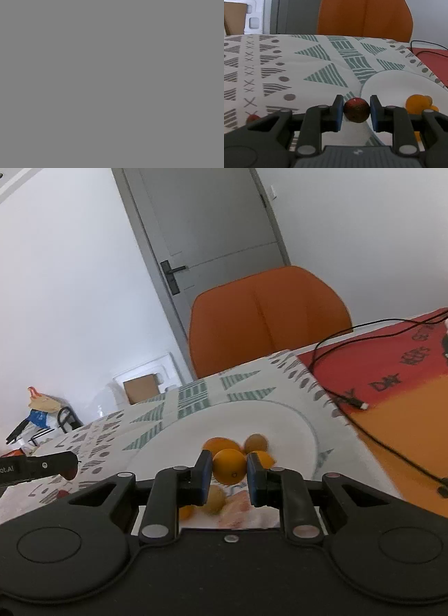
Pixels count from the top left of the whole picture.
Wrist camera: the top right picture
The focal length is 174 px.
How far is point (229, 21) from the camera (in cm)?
120.9
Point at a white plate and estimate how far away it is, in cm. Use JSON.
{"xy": [396, 84], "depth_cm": 31.8}
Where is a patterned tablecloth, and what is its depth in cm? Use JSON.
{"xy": [266, 66], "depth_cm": 29.3}
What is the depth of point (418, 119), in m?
0.096
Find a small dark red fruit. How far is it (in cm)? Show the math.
Position in the image: (356, 110)
Endpoints: (356, 97), (356, 123)
Apparent size = 123 − 97 = 26 px
Actual size ≈ 2.0 cm
Depth = focal length × actual size ÷ apparent size = 174 × 2.0 ÷ 26 = 13.4 cm
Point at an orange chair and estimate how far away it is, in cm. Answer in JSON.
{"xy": [365, 7], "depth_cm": 76.3}
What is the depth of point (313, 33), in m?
1.727
